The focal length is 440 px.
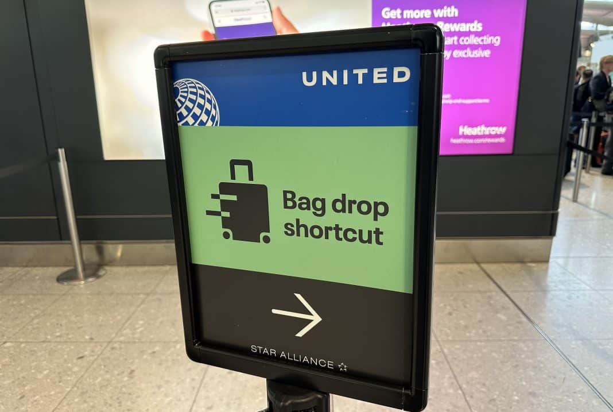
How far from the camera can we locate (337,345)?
800 mm

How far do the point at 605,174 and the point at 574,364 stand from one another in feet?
20.2

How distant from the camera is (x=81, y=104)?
344 cm

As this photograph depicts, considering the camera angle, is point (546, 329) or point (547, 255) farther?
point (547, 255)

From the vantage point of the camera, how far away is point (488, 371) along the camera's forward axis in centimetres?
225

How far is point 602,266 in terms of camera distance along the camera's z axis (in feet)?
11.4

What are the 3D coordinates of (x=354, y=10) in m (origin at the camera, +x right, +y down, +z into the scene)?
(0.35, -1.42, 3.21)

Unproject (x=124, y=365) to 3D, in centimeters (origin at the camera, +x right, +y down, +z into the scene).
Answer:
(-97, 85, 236)

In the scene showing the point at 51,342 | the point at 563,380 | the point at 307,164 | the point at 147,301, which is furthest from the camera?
the point at 147,301

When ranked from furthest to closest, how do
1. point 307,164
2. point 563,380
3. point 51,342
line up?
point 51,342 > point 563,380 > point 307,164

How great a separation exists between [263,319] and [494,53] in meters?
3.10

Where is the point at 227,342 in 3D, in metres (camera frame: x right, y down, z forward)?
(-0.16, 0.28, 0.90)

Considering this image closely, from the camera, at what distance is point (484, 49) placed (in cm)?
323

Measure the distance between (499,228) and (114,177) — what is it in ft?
10.3

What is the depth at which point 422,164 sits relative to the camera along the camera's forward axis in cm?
64

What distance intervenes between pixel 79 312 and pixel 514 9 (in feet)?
12.1

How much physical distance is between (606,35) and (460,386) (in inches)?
364

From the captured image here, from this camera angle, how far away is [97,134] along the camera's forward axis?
349 centimetres

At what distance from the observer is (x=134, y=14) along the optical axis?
3.25 meters

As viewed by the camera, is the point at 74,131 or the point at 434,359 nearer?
the point at 434,359

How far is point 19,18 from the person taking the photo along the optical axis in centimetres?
330

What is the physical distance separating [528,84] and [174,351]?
10.1 ft

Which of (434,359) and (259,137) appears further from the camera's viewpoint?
(434,359)
